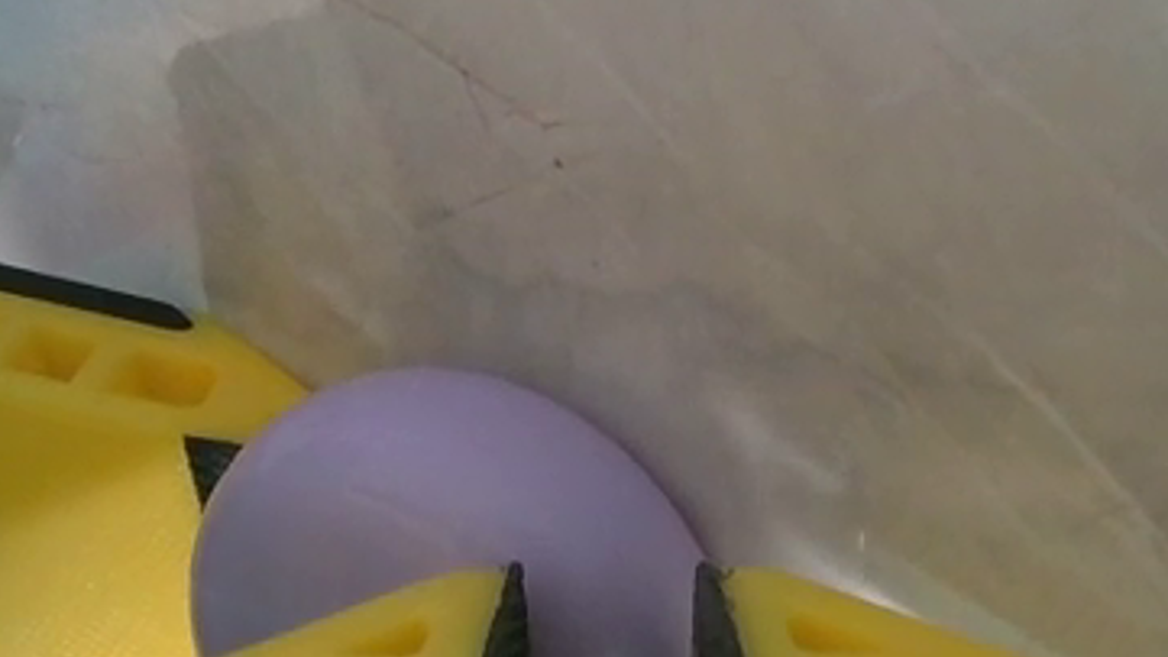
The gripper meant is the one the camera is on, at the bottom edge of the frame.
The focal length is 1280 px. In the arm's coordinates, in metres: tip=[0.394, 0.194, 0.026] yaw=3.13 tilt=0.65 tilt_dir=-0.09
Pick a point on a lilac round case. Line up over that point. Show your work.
Lilac round case: at (399, 477)
Spot straight below the gripper: (647, 598)
Gap right in the image ≈ -0.021 m
Gap up in the image ≈ 0.005 m
Image right, in the arm's axes = (cos(yaw), sin(yaw)) = (cos(3.13), sin(3.13)) = (-1.000, 0.012)
Image up, in the arm's axes = (-sin(yaw), cos(yaw)) = (-0.012, -1.000)
Move = gap right × image right + gap up × image up = -0.021 × (-1.000, 0.012) + 0.005 × (-0.012, -1.000) = (0.021, -0.005) m
New position = tip + move = (0.394, 0.194) + (0.021, -0.005) = (0.415, 0.189) m
Length of the move = √(0.021² + (-0.005)²) = 0.022 m
Lined up already (within 0.02 m)? 0.022 ≥ 0.02, so no
